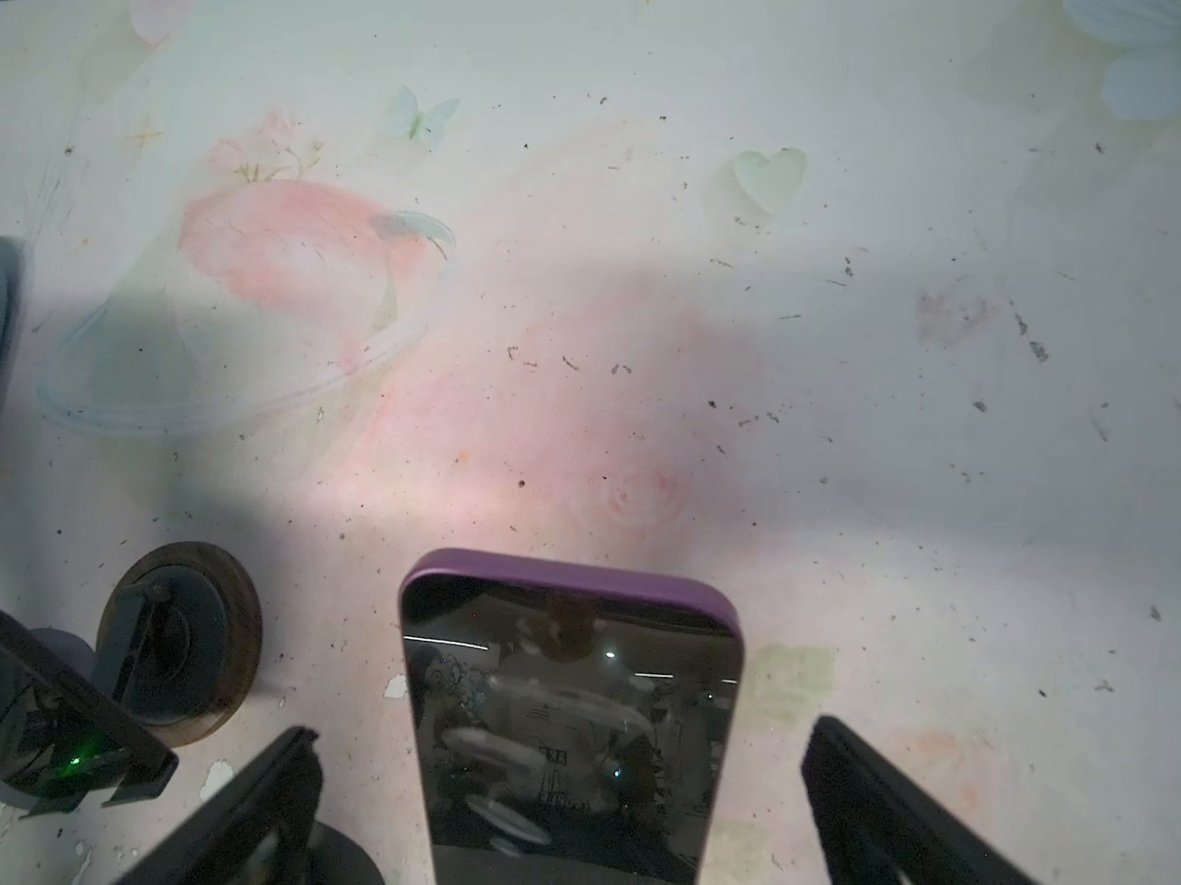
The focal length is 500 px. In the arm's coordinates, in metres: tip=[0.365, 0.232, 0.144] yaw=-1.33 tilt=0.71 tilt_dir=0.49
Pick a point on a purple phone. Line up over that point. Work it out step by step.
Purple phone: pixel (570, 729)
Going straight down, the gripper lands at: (555, 735)
Offset right in the image ≈ 0.003 m
Offset up in the image ≈ 0.001 m
Image right, in the arm's axes = (cos(yaw), sin(yaw)) = (cos(-1.33), sin(-1.33)) = (0.238, -0.971)
Image up, in the arm's axes = (-sin(yaw), cos(yaw)) = (0.971, 0.238)
Move = offset right × image right + offset up × image up = 0.003 × (0.238, -0.971) + 0.001 × (0.971, 0.238) = (0.002, -0.003) m
New position = tip + move = (0.365, 0.232) + (0.002, -0.003) = (0.367, 0.229) m
Length of the move = √(0.002² + (-0.003)²) = 0.004 m
Already lined up (within 0.02 m)? 0.004 < 0.02, so yes
